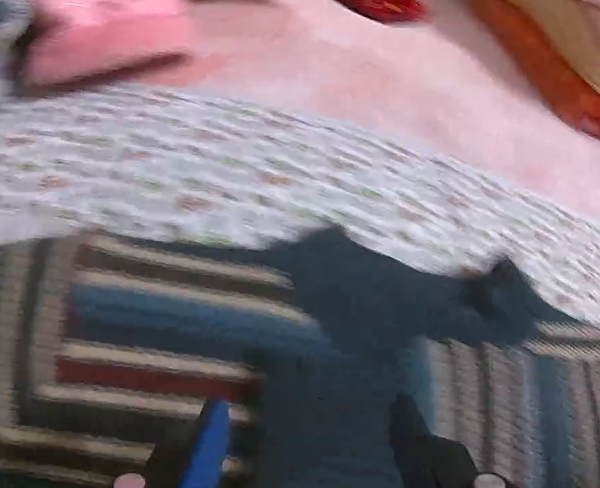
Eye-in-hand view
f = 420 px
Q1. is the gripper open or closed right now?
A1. it's open

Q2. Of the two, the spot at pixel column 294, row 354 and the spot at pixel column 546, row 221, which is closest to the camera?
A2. The spot at pixel column 294, row 354

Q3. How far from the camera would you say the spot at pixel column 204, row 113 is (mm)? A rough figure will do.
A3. Roughly 323 millimeters

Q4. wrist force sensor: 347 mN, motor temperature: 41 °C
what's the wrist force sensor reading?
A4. the wrist force sensor reads 347 mN.

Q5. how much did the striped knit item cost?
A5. i can't tell its price from a photo.

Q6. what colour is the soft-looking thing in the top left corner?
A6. it's pink.

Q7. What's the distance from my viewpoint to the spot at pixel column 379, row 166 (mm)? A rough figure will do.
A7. Roughly 334 millimeters

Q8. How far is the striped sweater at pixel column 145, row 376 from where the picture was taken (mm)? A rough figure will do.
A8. Roughly 185 millimeters

